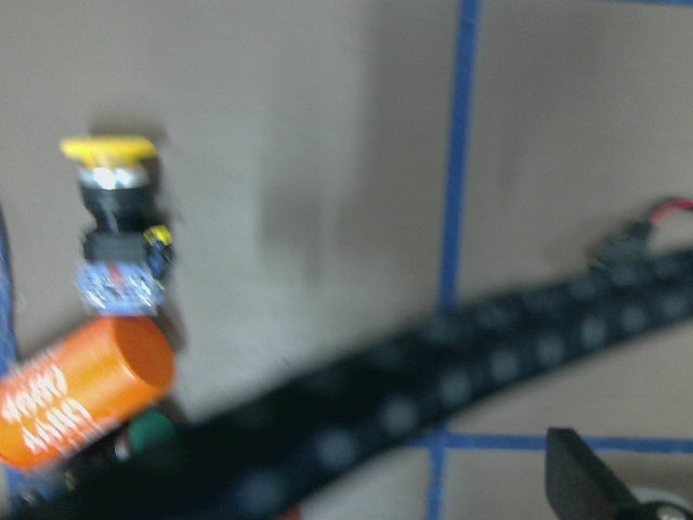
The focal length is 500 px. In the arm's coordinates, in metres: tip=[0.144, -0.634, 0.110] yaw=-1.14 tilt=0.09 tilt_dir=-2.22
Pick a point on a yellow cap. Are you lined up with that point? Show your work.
Yellow cap: at (104, 151)
Spot straight below the gripper: (364, 326)
Gap right in the image ~ -0.113 m
Gap up in the image ~ 0.095 m
Image right, in the arm's axes = (cos(yaw), sin(yaw)) = (cos(-1.14), sin(-1.14)) = (0.418, -0.909)
Image up, in the arm's axes = (-sin(yaw), cos(yaw)) = (0.909, 0.418)
Move = gap right * image right + gap up * image up = -0.113 * (0.418, -0.909) + 0.095 * (0.909, 0.418) = (0.039, 0.142) m
Goal = tip + move = (0.144, -0.634) + (0.039, 0.142) = (0.183, -0.492) m
Distance to move = sqrt(0.039**2 + 0.142**2) = 0.147 m
Lined up (within 0.02 m)? 0.147 >= 0.02, so no
